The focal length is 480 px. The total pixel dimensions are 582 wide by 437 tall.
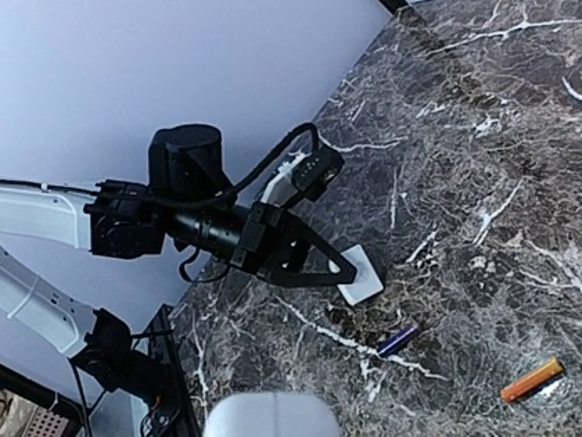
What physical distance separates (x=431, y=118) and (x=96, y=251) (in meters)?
0.401

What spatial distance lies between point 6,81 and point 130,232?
1.406ft

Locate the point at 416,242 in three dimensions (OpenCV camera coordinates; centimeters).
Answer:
(11.7, 2.1, 43.3)

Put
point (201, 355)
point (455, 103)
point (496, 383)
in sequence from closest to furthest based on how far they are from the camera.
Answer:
point (496, 383)
point (455, 103)
point (201, 355)

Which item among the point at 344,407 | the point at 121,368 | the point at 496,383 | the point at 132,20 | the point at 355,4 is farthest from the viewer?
the point at 355,4

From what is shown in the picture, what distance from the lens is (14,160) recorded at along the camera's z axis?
681mm

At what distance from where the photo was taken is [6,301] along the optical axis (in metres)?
0.509

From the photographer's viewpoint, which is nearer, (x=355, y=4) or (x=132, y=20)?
(x=132, y=20)

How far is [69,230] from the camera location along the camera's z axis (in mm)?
456

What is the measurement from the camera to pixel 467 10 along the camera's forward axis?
61.2 centimetres

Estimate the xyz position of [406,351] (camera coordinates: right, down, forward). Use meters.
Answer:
(0.095, 0.106, 0.366)

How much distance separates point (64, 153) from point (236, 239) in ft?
1.417

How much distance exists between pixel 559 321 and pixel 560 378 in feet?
0.133

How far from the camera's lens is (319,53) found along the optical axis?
32.51 inches

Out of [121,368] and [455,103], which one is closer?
[455,103]

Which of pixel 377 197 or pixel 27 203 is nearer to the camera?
pixel 27 203

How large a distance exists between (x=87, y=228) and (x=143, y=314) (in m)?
0.425

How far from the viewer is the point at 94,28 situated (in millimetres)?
685

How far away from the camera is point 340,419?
0.375 metres

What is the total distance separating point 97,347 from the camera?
55.9cm

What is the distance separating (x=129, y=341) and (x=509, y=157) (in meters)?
0.519

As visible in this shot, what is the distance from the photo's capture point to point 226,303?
0.661m

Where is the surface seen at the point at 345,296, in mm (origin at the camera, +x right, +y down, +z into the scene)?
(53, 74, 450)
